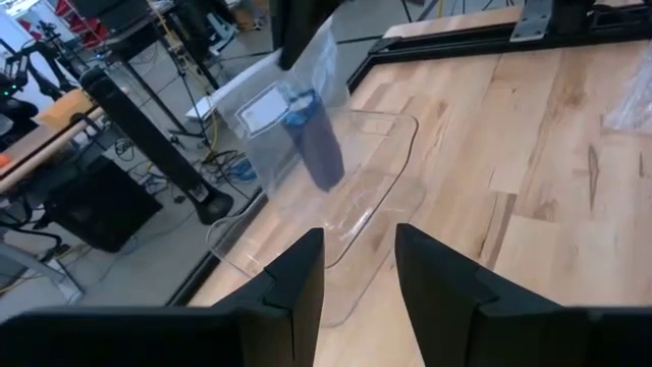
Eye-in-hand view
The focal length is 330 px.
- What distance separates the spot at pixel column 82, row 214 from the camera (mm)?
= 2104
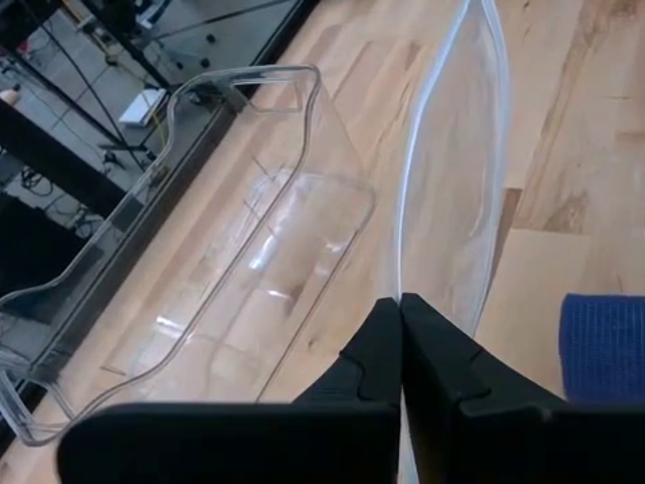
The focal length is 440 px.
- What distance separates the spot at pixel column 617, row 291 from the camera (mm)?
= 209
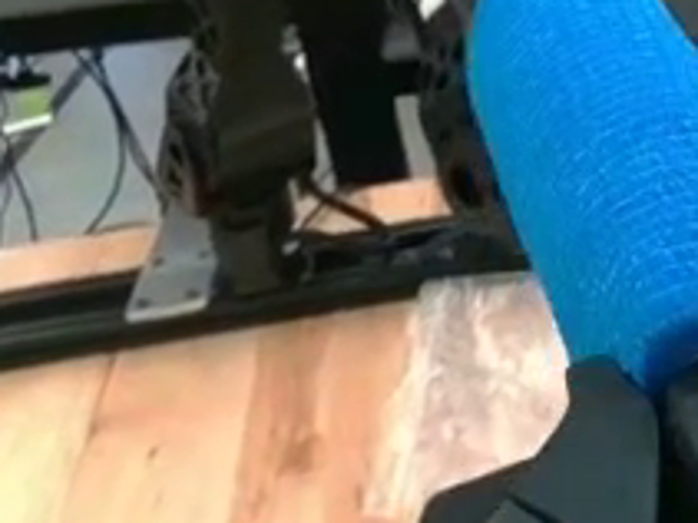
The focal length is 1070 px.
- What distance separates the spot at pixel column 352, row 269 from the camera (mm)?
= 712
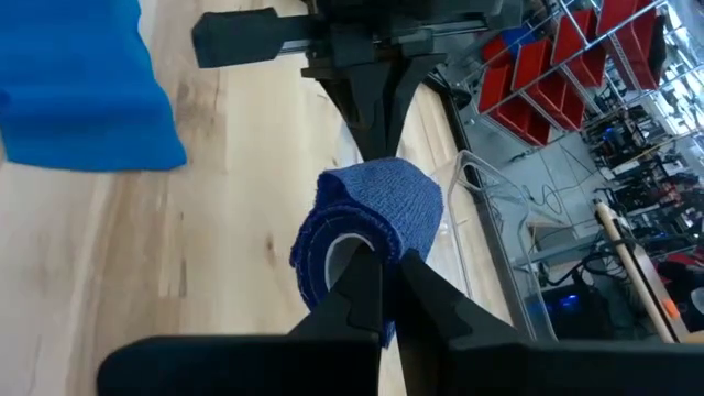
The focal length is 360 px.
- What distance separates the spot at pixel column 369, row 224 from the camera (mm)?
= 101
